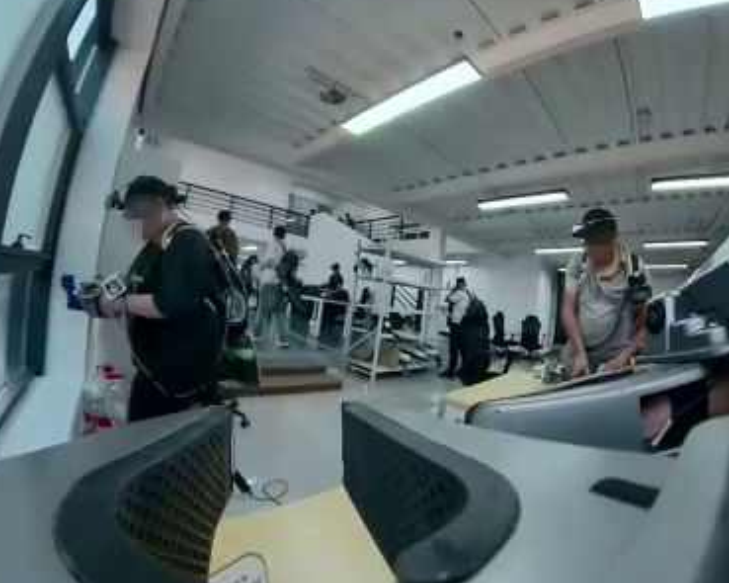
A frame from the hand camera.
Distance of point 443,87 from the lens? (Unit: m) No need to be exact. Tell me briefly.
Point 443,87 sits 1.7 m from the camera.
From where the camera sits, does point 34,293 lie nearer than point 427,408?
Yes
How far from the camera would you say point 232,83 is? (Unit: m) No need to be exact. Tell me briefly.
The camera is separated from point 232,83 by 2.1 m.
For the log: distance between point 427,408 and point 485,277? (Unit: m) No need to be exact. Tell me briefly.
Point 485,277 lies at a distance from point 427,408 of about 3.2 m.
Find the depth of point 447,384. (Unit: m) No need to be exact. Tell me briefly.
The distance from the camera to point 447,384 is 4.2 m.
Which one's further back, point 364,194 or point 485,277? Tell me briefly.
Between point 364,194 and point 485,277, the more distant from the lens is point 485,277.
